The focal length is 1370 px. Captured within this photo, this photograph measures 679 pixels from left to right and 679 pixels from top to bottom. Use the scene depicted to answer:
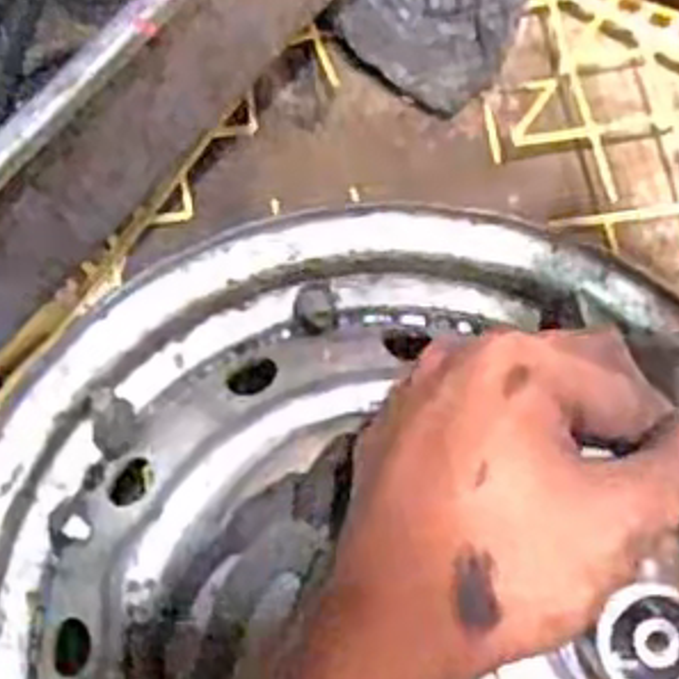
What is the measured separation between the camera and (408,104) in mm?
728

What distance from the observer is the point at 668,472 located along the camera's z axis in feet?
1.203

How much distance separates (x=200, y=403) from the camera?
561 millimetres

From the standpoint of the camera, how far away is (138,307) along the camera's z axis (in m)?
0.553

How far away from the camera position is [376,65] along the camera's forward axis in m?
0.723

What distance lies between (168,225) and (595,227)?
22.4 cm

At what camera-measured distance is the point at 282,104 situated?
0.739m

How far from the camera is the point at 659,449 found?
369 millimetres

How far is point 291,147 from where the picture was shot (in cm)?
73.5

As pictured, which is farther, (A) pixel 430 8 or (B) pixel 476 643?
(A) pixel 430 8

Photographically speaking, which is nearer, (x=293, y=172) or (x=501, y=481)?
(x=501, y=481)

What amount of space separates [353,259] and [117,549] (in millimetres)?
152

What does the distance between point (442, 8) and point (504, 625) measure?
452 mm

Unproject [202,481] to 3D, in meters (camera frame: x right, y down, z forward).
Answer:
(-0.054, 0.055, 0.537)

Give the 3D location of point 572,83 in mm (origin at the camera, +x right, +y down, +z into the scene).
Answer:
(124, -136, 729)

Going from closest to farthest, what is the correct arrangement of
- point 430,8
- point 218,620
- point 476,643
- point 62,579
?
point 476,643 → point 218,620 → point 62,579 → point 430,8

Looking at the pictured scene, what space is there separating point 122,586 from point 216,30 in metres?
0.240

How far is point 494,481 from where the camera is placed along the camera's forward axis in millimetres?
361

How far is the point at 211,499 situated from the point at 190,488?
0.033 ft

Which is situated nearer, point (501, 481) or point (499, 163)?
point (501, 481)

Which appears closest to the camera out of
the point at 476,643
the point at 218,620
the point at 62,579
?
the point at 476,643

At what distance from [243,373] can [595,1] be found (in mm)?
321

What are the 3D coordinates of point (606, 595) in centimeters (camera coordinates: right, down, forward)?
(7.0, 6.7, 36.9)
